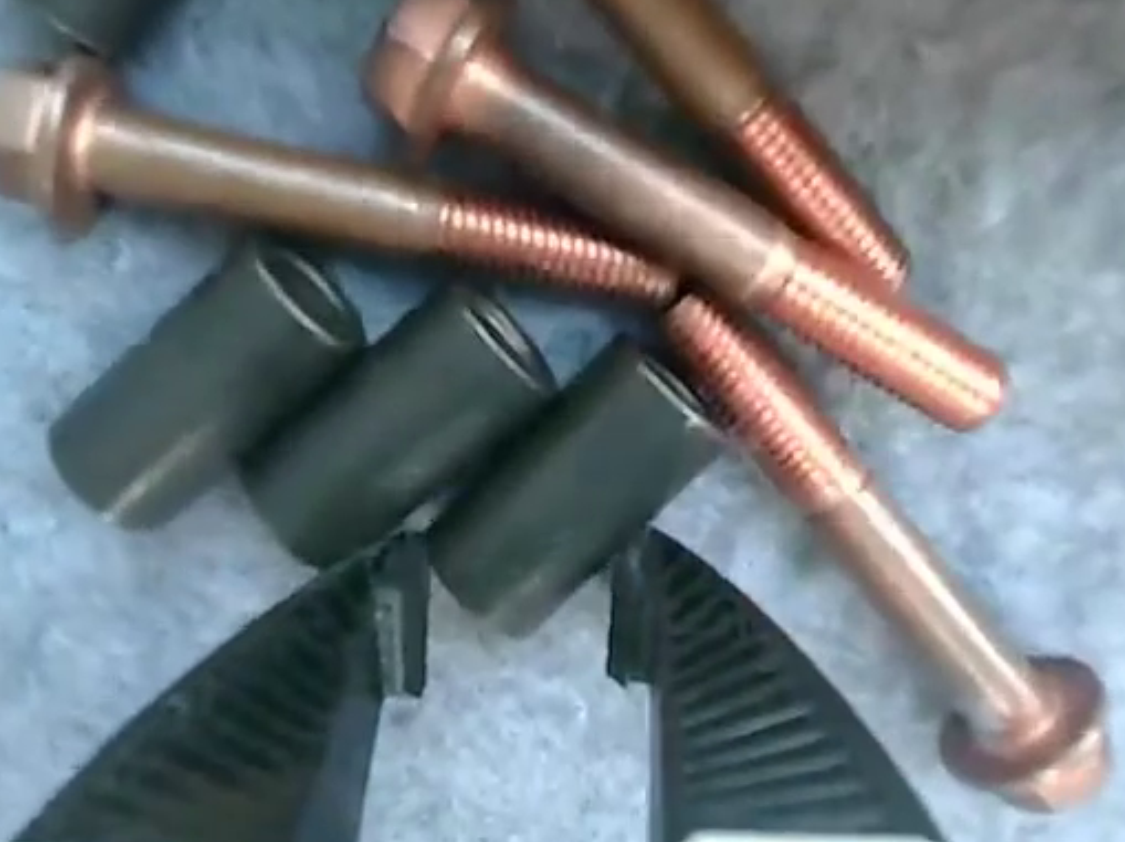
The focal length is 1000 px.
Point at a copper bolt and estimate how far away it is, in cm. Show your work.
Location: (443, 71)
Opposite edges: (386, 29), (965, 428)
Span in the image = sqrt((965 - 386)^2 + (428 - 29)^2) = 703 px
Actual span: about 7.5 cm
Distance = focal length * actual span / span in the image = 1000 * 7.5 / 703 = 10.7 cm
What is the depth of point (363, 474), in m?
0.11
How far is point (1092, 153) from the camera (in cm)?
11.1
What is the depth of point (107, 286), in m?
0.12
